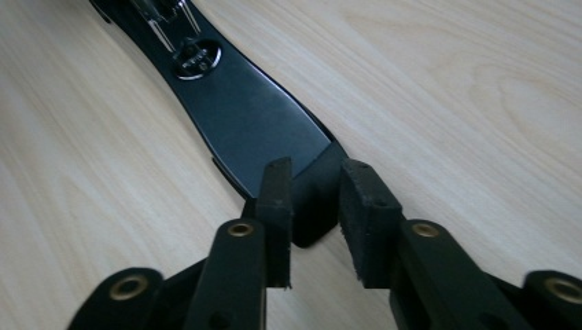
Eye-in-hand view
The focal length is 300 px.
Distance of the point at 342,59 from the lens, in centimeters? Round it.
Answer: Approx. 16 cm
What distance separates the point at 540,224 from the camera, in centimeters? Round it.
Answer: Approx. 12 cm
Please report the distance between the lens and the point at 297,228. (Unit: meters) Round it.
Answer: Approx. 0.12 m
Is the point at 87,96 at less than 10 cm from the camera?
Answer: No
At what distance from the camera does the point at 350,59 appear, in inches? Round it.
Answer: Approx. 6 in
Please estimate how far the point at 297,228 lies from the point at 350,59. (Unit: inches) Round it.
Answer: Approx. 4 in
